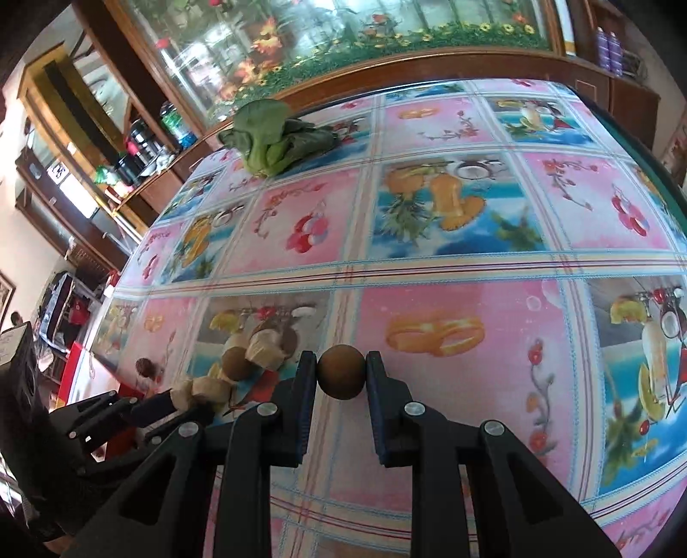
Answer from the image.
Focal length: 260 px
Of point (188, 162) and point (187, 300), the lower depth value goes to point (187, 300).
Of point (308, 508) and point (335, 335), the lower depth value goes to point (308, 508).
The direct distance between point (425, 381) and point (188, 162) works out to 1.501 metres.
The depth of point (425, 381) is 0.121 metres.
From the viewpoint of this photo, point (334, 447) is 0.118 metres away.
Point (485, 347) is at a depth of 0.118 metres.
